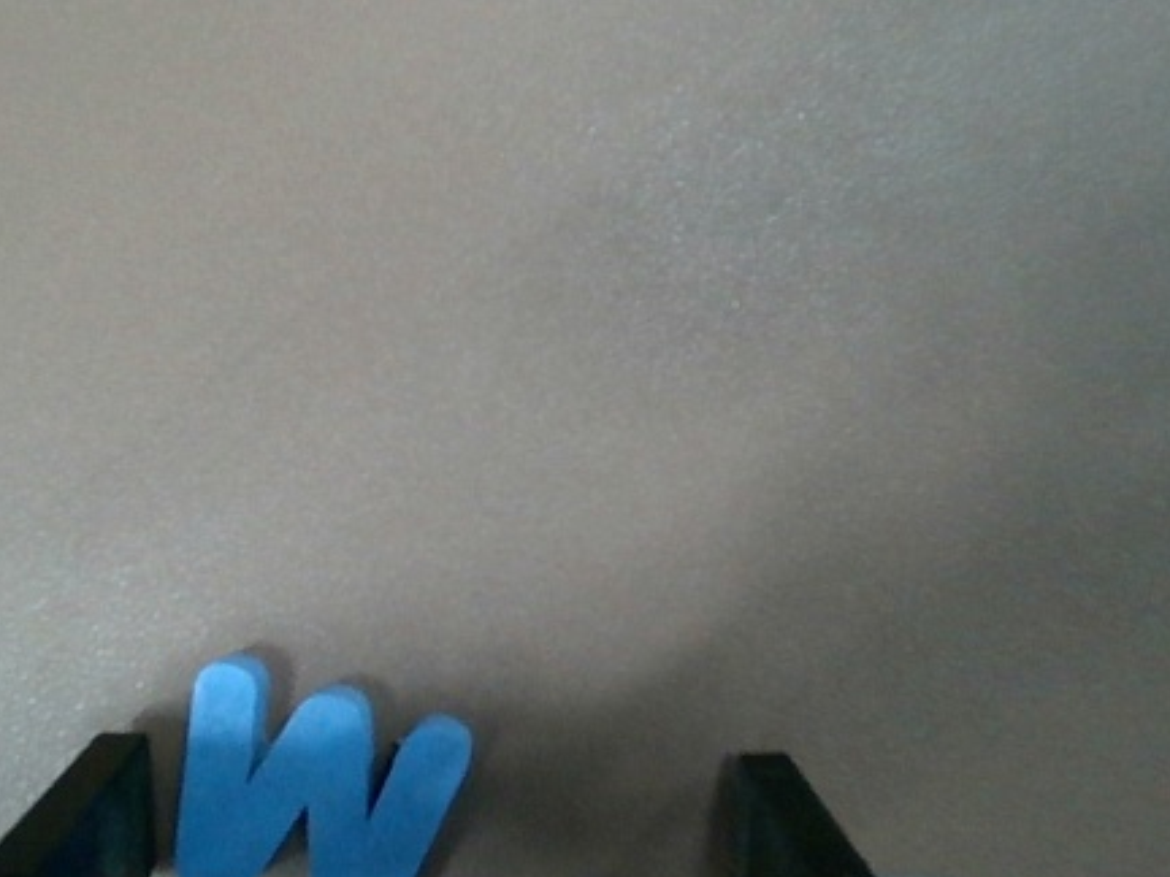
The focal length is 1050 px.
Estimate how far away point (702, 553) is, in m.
0.147
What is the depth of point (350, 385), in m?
0.150
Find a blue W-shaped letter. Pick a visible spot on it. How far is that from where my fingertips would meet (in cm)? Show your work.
Where the fingertips would meet: at (446, 795), depth ≈ 16.4 cm
Blue W-shaped letter: at (247, 794), depth ≈ 14.0 cm
Forward = object depth - fingertip depth = 14.0 - 16.4 = -2.4 cm
Right of the fingertips ≈ -2.5 cm
Down from the fingertips ≈ -0.9 cm
Total distance = √(forward² + right² + down²) = √((-2.4)² + (-2.5)² + (-0.9)²) = 3.6 cm
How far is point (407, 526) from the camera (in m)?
0.148
